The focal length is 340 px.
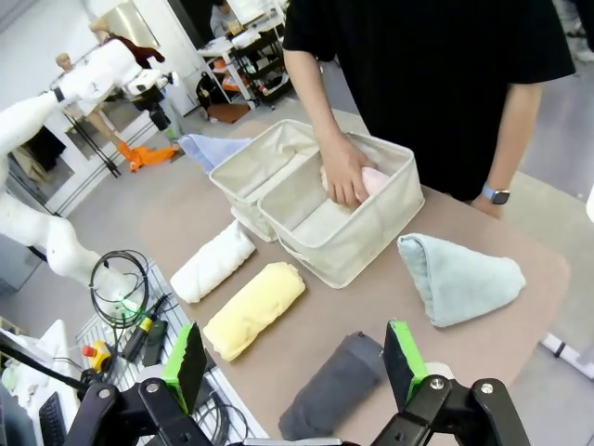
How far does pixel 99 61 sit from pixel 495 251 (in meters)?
1.00

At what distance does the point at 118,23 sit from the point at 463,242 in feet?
13.93

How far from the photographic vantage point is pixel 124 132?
3.84 meters

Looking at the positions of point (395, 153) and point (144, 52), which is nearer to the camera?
point (395, 153)

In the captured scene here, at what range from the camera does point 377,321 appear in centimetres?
58.0

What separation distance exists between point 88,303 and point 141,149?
6.652 ft

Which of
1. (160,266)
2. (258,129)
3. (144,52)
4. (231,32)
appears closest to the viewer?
(160,266)

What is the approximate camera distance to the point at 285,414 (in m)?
0.48

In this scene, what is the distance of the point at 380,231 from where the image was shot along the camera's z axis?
0.63 metres

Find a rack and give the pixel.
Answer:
(157, 281)

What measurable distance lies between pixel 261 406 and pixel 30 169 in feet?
13.77

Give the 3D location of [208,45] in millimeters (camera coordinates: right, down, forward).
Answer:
(-959, -1990, 3162)

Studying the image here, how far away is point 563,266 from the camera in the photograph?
1.589ft

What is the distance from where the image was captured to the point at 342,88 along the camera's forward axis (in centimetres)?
298.7

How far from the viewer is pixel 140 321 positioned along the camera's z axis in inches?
38.81

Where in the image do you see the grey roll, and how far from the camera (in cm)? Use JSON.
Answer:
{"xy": [339, 385], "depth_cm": 46.5}

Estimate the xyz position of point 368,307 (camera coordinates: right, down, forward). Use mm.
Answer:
(131, 142, 605)

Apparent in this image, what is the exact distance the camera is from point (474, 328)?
50.0 cm

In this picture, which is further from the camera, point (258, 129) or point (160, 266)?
point (258, 129)
